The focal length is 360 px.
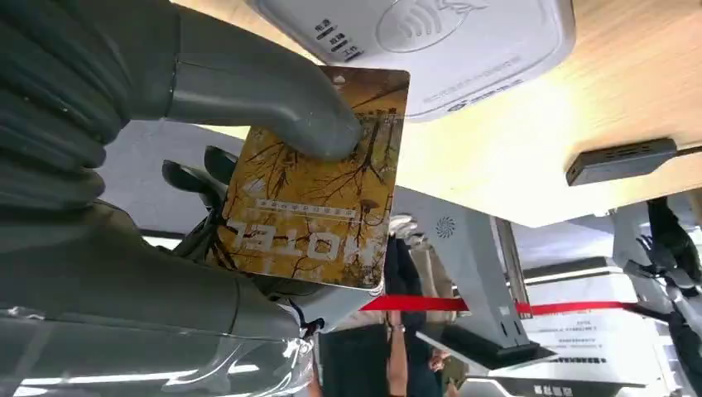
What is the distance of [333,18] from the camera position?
0.419ft

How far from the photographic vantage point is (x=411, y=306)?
1.234 m

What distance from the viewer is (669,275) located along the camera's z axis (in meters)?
1.466

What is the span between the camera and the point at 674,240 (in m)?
1.558

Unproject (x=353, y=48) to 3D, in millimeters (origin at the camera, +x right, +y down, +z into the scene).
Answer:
(1, -61, 142)

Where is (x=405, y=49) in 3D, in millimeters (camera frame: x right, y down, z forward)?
(22, -61, 142)

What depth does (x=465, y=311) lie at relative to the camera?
1.368 meters

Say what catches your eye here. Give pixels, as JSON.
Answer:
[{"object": "sensor", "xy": [439, 42]}, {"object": "brown hotel card", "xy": [319, 186]}]

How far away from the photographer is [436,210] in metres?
1.524

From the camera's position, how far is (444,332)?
1333 millimetres

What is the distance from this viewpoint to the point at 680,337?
1.493m
